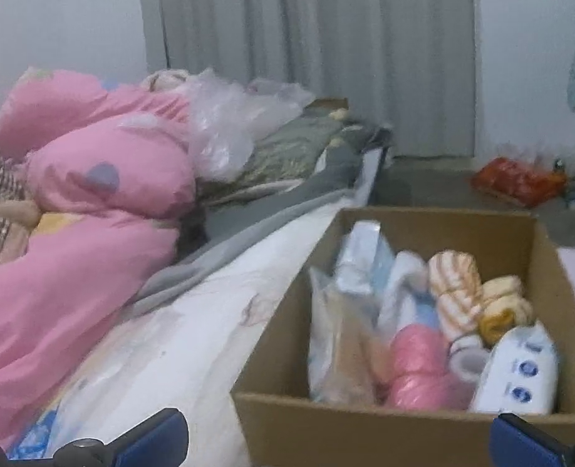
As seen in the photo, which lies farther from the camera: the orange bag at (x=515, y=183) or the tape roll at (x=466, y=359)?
the orange bag
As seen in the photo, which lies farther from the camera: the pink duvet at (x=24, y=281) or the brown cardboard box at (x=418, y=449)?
the pink duvet
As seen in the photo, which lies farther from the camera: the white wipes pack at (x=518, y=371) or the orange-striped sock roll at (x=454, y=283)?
the orange-striped sock roll
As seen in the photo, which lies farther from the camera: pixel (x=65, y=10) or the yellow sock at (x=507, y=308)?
pixel (x=65, y=10)
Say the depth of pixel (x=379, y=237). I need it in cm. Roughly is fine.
roughly 48 centimetres
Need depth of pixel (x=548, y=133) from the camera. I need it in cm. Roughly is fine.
roughly 239 centimetres
